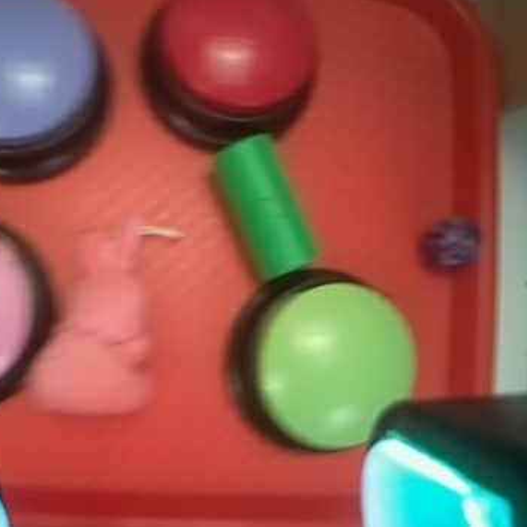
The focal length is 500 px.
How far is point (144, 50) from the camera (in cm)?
22.4
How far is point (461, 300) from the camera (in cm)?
25.0
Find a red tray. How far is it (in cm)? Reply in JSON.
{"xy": [388, 153], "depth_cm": 25.3}
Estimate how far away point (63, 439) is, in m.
0.219
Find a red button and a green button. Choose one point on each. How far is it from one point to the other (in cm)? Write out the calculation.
Red button: pixel (235, 35), depth ≈ 20.4 cm
Green button: pixel (339, 352), depth ≈ 20.7 cm
Offset across the image ≈ 14.0 cm
Depth offset = 20.7 - 20.4 = 0.3 cm
Total distance = √(offset across the image² + depth offset²) = √(14.0² + 0.3²) = 14.0 cm
